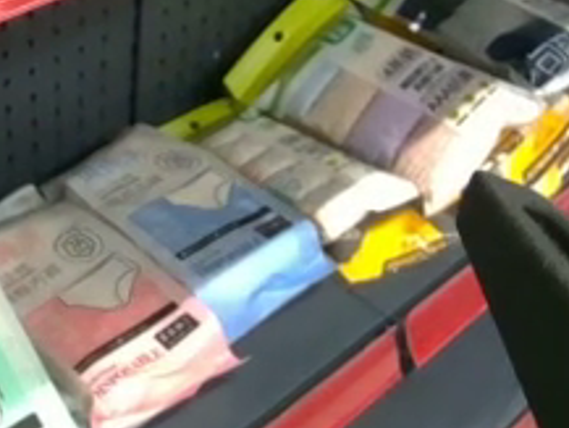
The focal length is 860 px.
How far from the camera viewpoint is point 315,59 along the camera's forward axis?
0.801m

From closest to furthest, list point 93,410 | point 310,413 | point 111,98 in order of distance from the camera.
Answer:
point 93,410, point 310,413, point 111,98

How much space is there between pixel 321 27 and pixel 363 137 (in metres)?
0.132

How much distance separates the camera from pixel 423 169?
2.397ft

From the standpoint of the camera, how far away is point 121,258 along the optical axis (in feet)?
1.985

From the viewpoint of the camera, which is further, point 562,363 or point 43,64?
point 43,64

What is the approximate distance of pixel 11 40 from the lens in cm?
61.4

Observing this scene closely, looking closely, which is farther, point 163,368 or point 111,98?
point 111,98

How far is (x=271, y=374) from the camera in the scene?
0.609 m

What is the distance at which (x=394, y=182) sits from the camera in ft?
2.365

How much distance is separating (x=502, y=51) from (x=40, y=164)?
397 millimetres

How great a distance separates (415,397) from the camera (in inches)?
43.60

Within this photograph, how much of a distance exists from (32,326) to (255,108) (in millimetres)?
334

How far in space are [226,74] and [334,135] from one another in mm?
129

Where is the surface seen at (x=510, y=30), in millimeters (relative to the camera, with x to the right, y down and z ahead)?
(183, -155, 793)

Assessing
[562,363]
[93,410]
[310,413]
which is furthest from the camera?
[310,413]

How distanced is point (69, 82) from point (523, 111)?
36.6 cm

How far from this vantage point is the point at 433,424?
108.9 cm

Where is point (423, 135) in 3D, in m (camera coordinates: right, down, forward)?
(0.107, -0.063, 0.740)

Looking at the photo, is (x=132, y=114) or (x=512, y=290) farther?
(x=132, y=114)

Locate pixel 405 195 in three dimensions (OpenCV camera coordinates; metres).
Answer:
(0.090, -0.014, 0.720)

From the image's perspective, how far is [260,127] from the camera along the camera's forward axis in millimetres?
762

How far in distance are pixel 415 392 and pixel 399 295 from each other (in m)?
0.458
